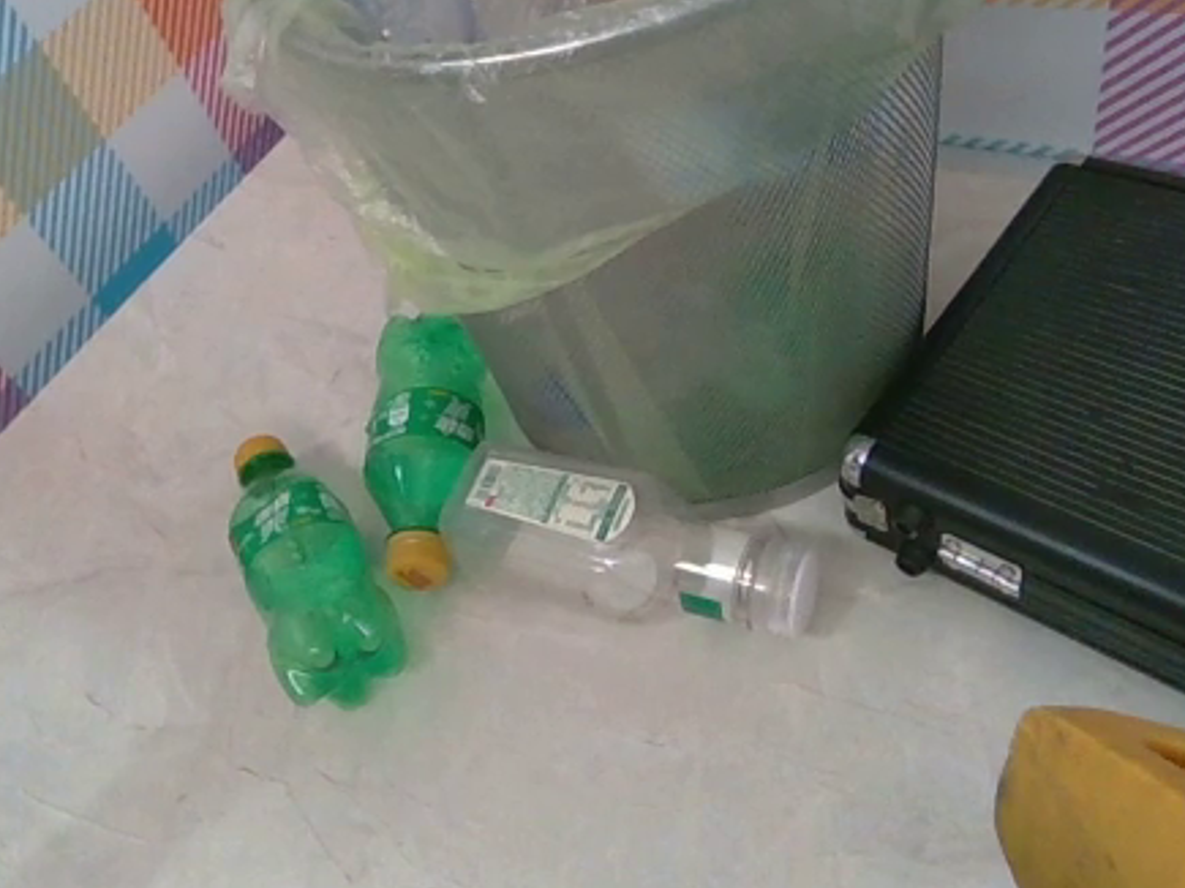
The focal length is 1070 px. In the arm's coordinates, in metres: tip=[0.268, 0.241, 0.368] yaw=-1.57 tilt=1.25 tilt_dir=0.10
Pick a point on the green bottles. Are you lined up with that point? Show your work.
Green bottles: pixel (309, 587)
Going straight down, the gripper lands: below the image
Error right in the image ≈ -0.169 m
Error up in the image ≈ 0.239 m
Image right, in the arm's axes = (cos(yaw), sin(yaw)) = (cos(-1.57), sin(-1.57)) = (0.001, -1.000)
Image up, in the arm's axes = (-sin(yaw), cos(yaw)) = (1.000, 0.001)
Move = error right × image right + error up × image up = -0.169 × (0.001, -1.000) + 0.239 × (1.000, 0.001) = (0.239, 0.169) m
New position = tip + move = (0.268, 0.241) + (0.239, 0.169) = (0.507, 0.410) m
Distance to move = √(0.239² + 0.169²) = 0.293 m
Lined up (within 0.02 m)? 0.293 ≥ 0.02, so no
